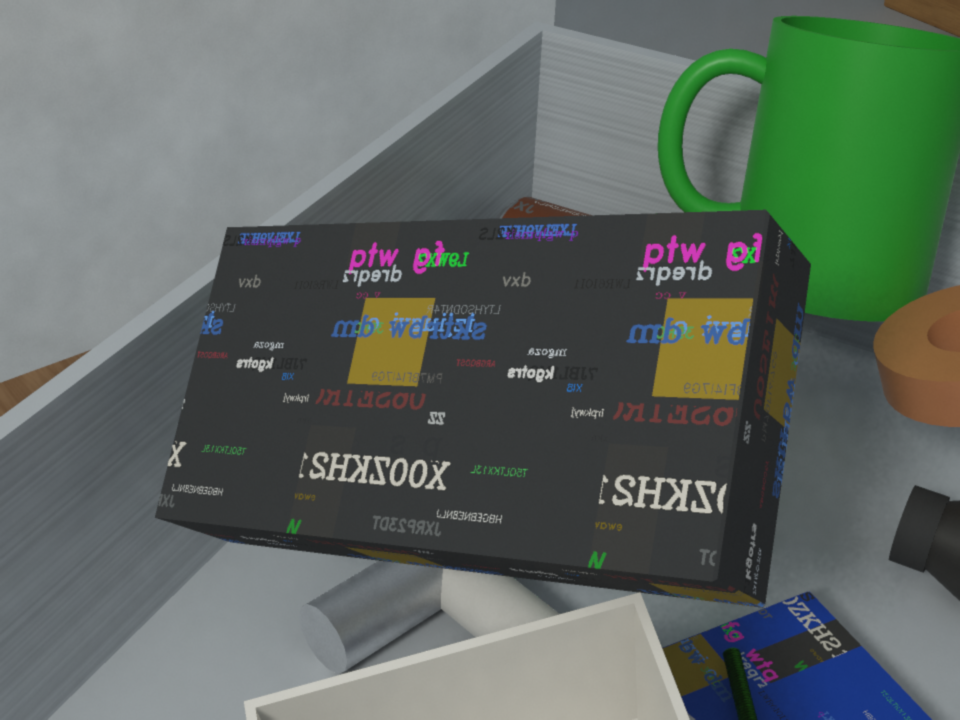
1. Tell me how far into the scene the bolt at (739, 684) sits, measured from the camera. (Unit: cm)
45.4
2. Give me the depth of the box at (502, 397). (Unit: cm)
36.6
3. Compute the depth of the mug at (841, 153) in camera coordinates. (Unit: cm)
51.6
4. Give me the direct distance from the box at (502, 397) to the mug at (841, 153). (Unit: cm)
21.5
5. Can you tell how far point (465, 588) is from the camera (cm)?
49.5
